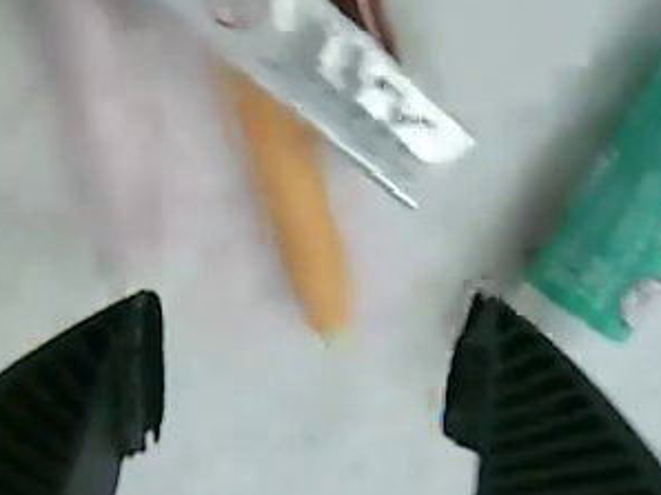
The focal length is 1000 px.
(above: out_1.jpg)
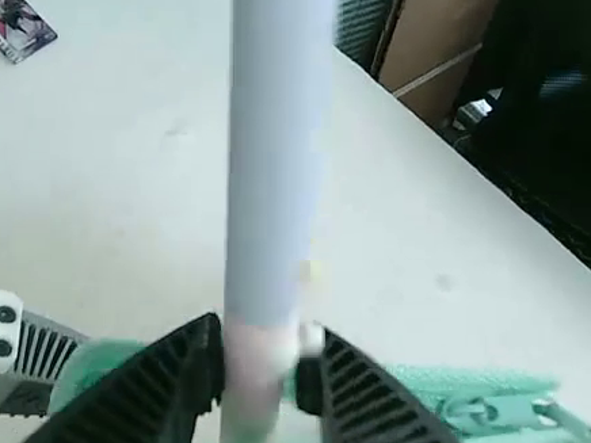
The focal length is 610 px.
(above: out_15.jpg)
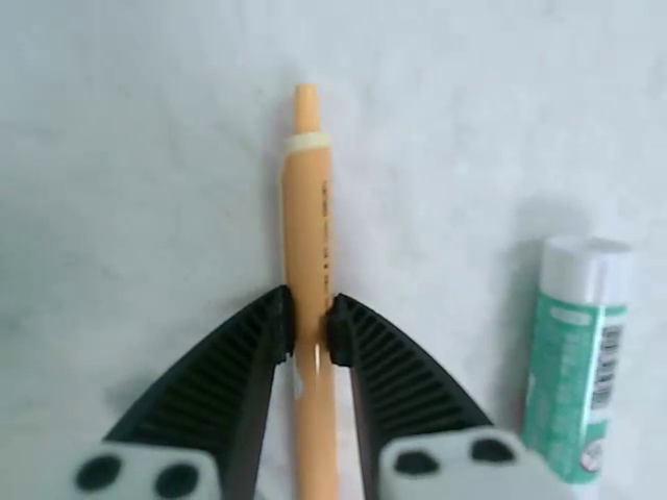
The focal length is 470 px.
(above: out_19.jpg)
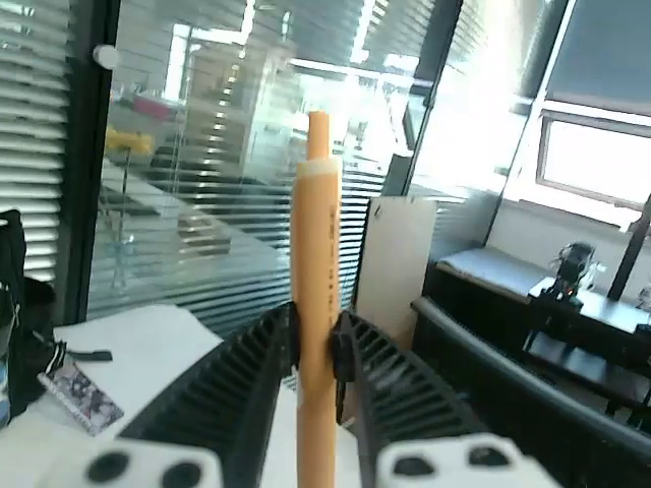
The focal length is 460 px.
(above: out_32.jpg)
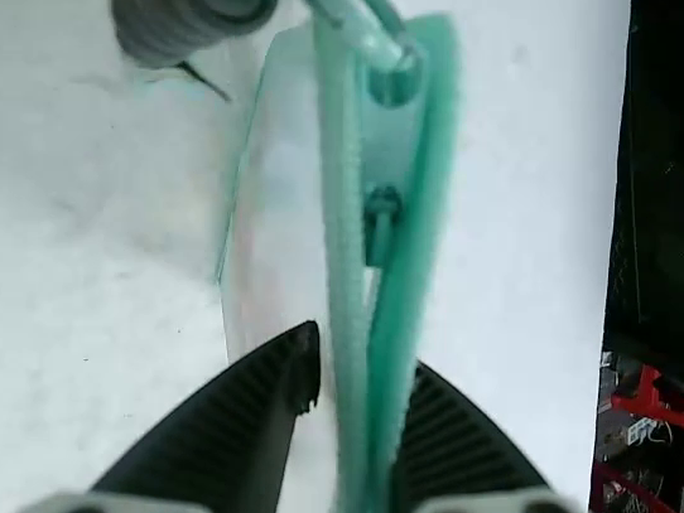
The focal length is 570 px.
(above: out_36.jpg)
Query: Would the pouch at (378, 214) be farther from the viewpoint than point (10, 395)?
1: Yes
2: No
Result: 2: No
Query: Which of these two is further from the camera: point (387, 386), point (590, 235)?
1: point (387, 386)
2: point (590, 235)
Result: 2: point (590, 235)
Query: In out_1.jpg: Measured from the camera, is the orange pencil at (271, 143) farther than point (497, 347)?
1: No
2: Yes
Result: 2: Yes
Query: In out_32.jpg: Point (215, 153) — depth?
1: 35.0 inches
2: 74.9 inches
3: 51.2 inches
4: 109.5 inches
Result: 1: 35.0 inches
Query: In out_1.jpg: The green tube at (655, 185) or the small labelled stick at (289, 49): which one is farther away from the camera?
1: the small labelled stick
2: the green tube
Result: 2: the green tube
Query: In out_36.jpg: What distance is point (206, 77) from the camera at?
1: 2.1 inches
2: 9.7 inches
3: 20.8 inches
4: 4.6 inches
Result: 2: 9.7 inches
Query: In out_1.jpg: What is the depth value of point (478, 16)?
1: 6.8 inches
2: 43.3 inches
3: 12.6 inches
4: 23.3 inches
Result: 1: 6.8 inches
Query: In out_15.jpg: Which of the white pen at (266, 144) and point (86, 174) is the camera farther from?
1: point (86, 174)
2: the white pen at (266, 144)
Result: 1: point (86, 174)
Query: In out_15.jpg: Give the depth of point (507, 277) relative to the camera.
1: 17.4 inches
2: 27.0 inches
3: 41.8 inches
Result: 1: 17.4 inches
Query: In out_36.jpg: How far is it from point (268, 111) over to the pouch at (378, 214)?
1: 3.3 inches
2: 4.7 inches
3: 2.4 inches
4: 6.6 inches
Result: 4: 6.6 inches
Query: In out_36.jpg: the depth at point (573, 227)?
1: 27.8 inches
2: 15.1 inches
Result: 2: 15.1 inches
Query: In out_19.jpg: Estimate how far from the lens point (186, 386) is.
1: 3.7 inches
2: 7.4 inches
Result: 1: 3.7 inches
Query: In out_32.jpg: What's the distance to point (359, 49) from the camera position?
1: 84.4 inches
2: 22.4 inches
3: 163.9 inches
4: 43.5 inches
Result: 4: 43.5 inches
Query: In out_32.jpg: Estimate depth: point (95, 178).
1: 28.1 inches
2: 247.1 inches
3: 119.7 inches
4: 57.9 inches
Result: 1: 28.1 inches
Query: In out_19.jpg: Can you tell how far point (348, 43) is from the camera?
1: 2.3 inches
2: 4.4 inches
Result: 2: 4.4 inches
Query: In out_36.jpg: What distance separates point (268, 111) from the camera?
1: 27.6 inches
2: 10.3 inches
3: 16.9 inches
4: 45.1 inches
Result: 2: 10.3 inches
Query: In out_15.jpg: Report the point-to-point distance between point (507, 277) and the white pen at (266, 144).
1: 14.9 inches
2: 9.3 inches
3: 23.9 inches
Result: 1: 14.9 inches
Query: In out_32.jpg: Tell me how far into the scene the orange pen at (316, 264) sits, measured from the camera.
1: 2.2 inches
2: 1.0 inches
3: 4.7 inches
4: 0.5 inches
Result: 3: 4.7 inches
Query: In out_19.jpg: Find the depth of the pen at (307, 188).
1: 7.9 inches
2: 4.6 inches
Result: 2: 4.6 inches
